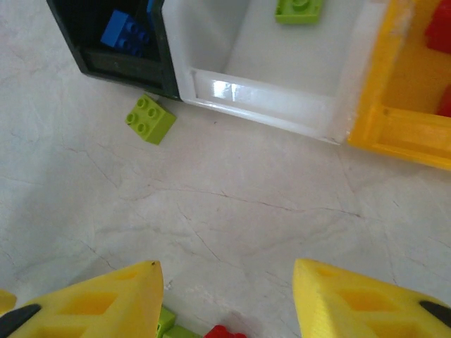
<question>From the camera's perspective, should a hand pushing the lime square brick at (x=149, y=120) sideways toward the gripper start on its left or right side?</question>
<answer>left</answer>
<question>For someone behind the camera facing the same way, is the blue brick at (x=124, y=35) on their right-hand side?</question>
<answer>no</answer>
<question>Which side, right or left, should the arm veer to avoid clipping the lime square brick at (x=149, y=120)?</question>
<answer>right</answer>
